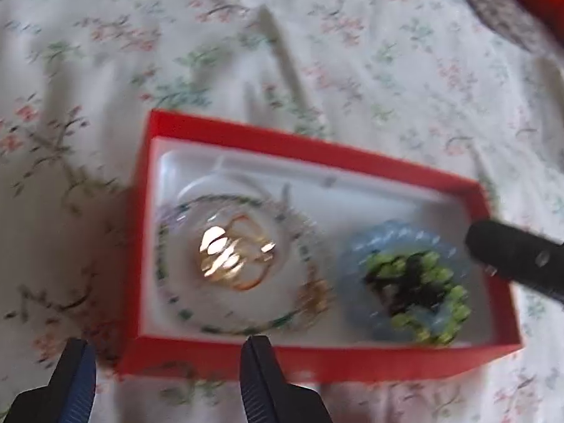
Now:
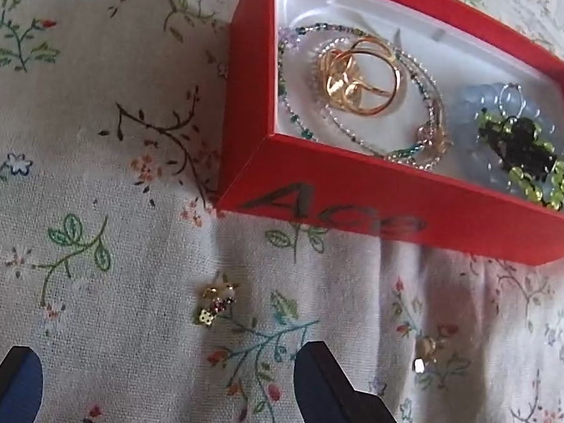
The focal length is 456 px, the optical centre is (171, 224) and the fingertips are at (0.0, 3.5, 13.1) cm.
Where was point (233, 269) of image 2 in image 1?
out of view
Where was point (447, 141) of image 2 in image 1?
[330, 295]
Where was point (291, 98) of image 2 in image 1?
[171, 280]
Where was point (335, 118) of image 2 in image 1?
[213, 296]
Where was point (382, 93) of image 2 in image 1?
[262, 263]
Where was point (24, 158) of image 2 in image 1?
out of view
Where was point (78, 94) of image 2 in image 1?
out of view
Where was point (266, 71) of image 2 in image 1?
[140, 266]
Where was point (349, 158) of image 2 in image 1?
[220, 344]
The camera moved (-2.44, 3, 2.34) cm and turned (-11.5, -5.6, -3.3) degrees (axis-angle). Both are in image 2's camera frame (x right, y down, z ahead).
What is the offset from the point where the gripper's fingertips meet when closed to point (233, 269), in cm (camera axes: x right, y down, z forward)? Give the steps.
Match in image 1: out of view, so can't triangulate
Depth ≈ 15.9 cm
Right of the camera = (x - centre x) * depth / focal length = (233 - 171) * 15.9 / 456 = 2.2 cm
Down from the camera = (y - centre y) * depth / focal length = (269 - 224) * 15.9 / 456 = 1.6 cm
From the fingertips = (right, down, depth) - fingertips = (2.2, 1.6, 15.9) - (0.0, 3.5, 13.1) = (2.2, -1.9, 2.8) cm
Between the fingers? no
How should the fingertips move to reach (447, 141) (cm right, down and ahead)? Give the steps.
Match in image 1: (330, 295)
Lens distortion: too large to triangulate
Depth ≈ 15.3 cm
Right of the camera ≈ 10.8 cm
Down from the camera ≈ -3.3 cm
From the fingertips = (right, down, depth) - fingertips = (10.8, -3.3, 15.3) - (0.0, 3.5, 13.1) = (10.8, -6.8, 2.2) cm
Between the fingers? no
